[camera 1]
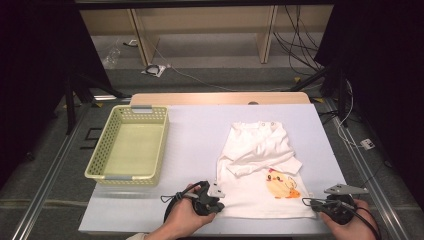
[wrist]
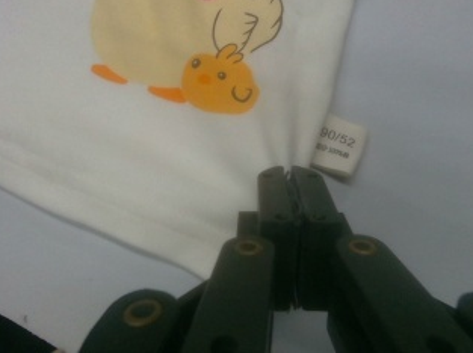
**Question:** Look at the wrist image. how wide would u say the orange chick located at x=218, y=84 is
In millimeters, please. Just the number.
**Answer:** 31

